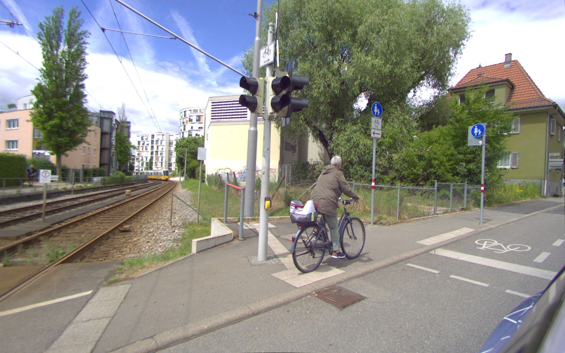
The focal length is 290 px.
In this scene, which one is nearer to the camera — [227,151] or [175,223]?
[175,223]

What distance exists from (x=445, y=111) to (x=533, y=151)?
7.22m

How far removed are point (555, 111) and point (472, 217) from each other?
874 inches

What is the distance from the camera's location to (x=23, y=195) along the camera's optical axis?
16.0 m

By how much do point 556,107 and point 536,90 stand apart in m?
2.12

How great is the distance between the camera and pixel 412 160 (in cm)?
1639

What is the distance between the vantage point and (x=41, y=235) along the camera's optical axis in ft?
24.5

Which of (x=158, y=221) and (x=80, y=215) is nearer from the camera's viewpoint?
(x=158, y=221)

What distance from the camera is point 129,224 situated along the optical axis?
967 centimetres

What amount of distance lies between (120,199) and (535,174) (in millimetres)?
30599

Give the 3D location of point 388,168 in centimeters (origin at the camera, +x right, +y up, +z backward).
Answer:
(693, 25, -1848)

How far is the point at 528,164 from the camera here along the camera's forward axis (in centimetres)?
2346

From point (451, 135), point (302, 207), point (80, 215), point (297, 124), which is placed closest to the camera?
point (302, 207)

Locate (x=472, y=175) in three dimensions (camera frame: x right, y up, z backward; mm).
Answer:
(9527, -98, -14357)

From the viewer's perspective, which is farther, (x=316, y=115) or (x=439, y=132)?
(x=316, y=115)

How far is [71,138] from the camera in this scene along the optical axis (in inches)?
1281

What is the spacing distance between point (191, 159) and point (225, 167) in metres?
37.2

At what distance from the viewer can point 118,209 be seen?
46.5 feet

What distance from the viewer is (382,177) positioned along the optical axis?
18.7 metres

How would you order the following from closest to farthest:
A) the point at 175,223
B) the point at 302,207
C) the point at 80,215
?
the point at 302,207 → the point at 175,223 → the point at 80,215

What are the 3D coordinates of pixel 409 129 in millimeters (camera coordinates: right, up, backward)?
(9264, 2942, -20696)

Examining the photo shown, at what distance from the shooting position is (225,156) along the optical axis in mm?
32403

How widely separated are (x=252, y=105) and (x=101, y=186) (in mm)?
30568
